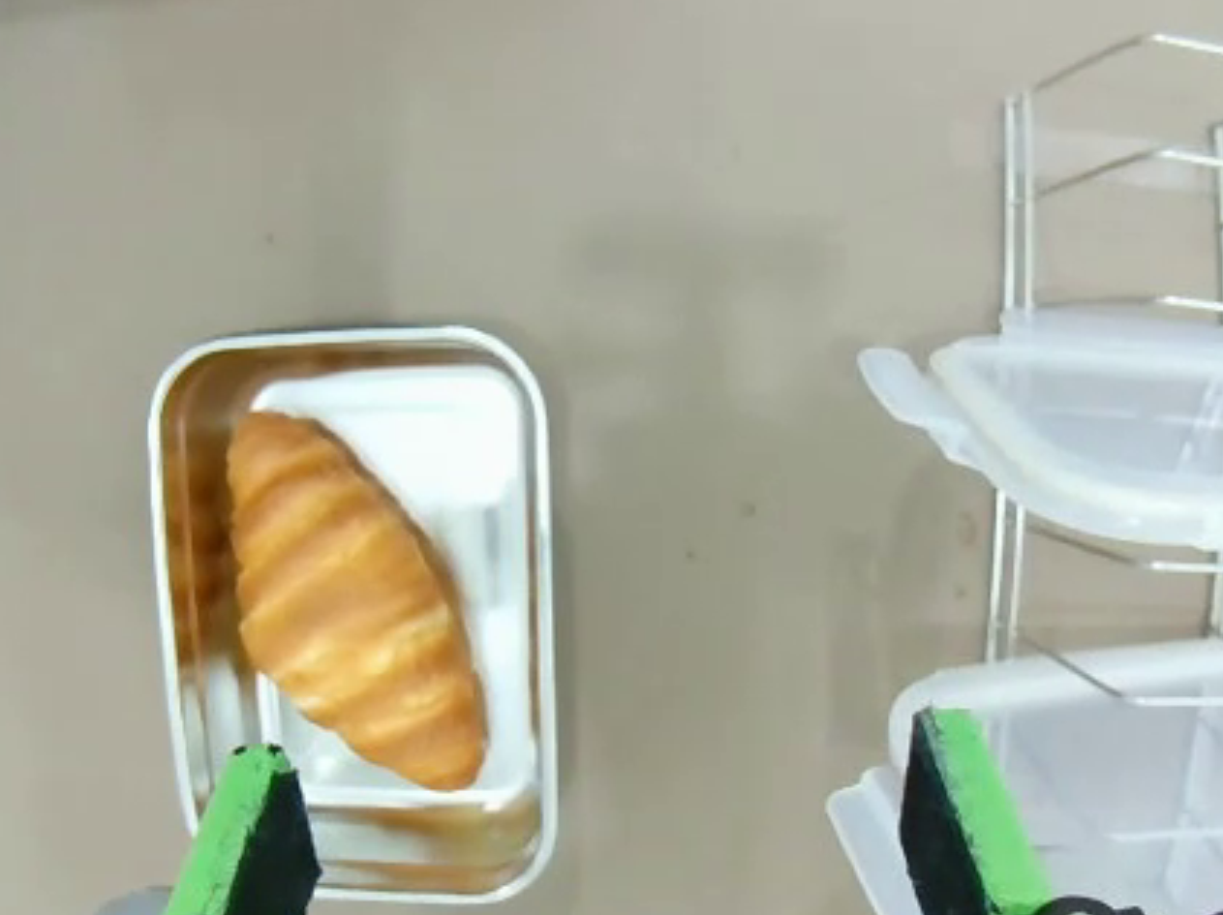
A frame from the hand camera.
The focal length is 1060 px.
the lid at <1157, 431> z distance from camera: 240 millimeters.
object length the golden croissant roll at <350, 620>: 129 millimeters.
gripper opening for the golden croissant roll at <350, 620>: 68 millimeters.
